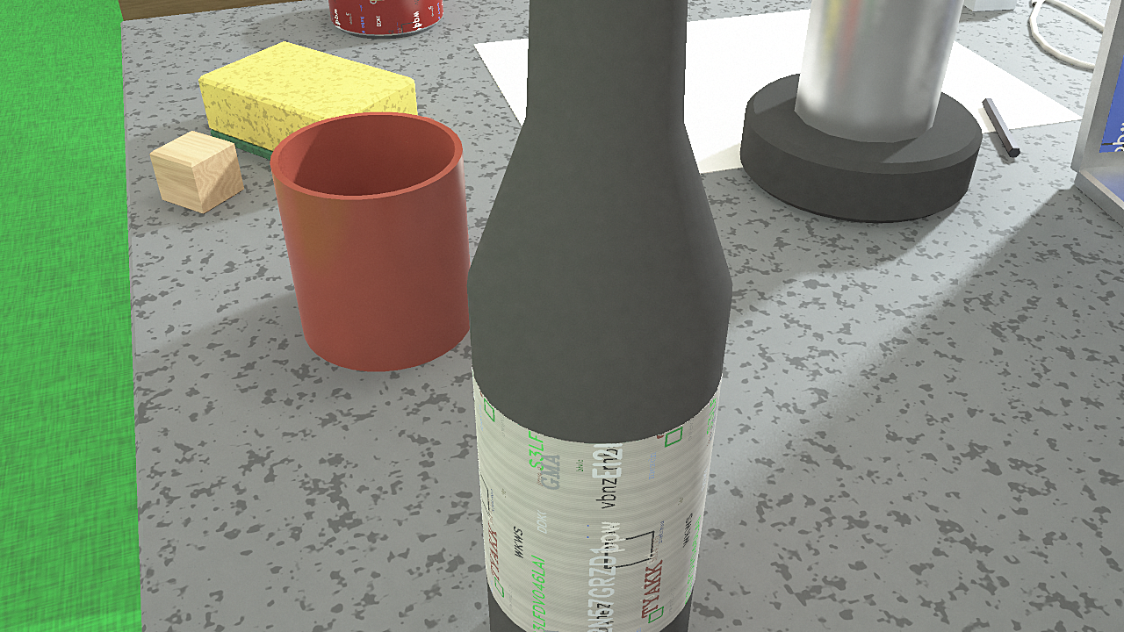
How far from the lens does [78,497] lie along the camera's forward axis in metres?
1.559

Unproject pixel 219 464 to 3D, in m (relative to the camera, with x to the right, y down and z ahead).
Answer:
(-0.129, 0.056, 0.363)

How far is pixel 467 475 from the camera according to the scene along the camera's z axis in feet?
1.178

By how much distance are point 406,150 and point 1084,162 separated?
368mm

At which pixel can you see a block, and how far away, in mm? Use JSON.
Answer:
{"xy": [197, 171], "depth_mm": 495}

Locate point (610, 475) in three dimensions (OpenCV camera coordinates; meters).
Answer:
(0.011, 0.035, 0.215)

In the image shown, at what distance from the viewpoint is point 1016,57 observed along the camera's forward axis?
687mm

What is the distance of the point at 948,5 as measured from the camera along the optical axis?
0.464m

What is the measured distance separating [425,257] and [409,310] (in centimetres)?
2.4

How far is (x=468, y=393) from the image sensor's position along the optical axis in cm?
39.6

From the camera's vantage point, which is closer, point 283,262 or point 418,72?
point 283,262

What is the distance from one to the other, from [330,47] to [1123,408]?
55.0 cm

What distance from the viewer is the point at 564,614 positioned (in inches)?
9.70

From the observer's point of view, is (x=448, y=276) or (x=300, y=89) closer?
(x=448, y=276)

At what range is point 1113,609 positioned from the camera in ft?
1.025

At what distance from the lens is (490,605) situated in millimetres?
276

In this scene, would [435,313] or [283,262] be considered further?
[283,262]

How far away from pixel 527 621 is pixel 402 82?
0.373 metres
